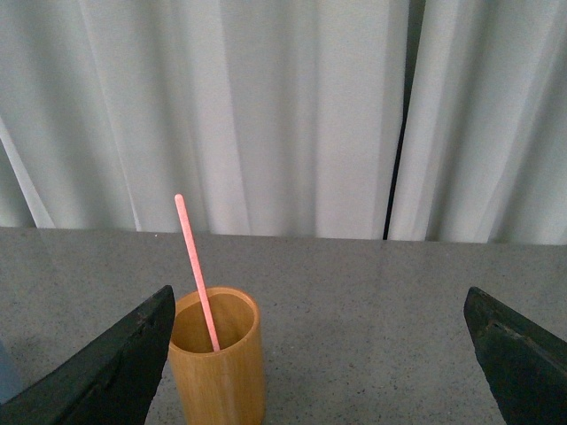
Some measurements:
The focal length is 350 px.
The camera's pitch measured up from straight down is 61°.
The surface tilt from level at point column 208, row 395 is 89°.
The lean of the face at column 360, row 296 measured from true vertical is 90°.
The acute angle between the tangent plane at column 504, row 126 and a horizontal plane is 89°.
